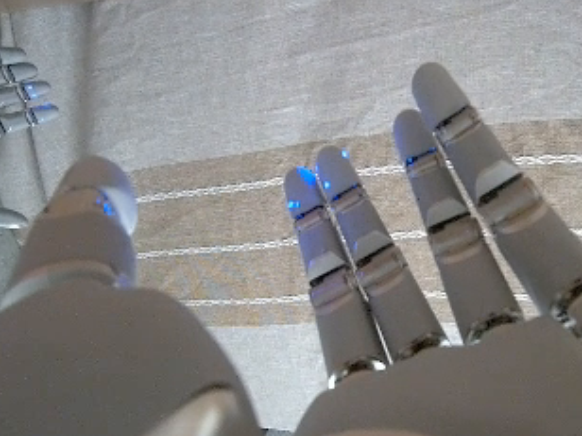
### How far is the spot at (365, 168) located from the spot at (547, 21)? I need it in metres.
0.328

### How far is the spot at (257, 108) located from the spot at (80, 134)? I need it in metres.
0.374

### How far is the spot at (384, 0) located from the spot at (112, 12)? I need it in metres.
0.462

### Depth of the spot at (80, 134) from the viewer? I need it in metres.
0.903

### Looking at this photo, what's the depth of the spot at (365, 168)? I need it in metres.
0.699

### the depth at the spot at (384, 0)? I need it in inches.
24.3

